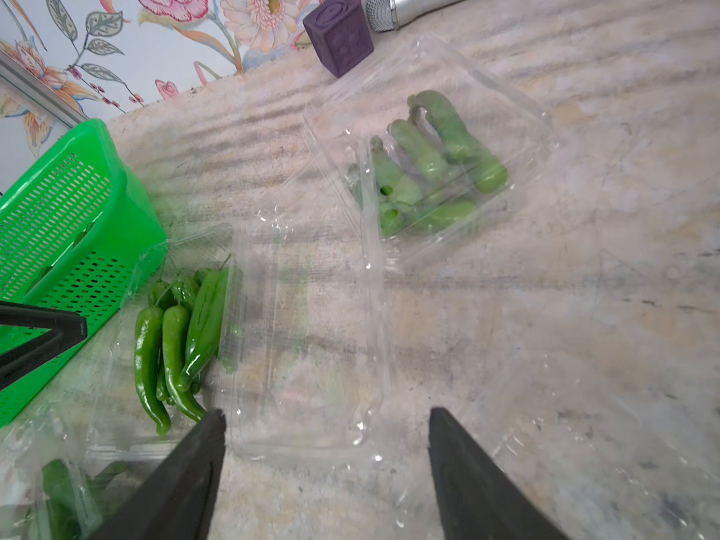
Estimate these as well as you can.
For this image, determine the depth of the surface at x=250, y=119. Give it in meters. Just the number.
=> 0.414
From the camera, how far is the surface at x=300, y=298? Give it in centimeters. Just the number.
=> 27.3
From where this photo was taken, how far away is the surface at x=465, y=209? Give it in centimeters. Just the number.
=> 22.5
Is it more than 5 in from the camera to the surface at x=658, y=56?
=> yes
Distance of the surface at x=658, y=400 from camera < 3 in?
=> no
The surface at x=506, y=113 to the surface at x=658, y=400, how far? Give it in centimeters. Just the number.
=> 21.8
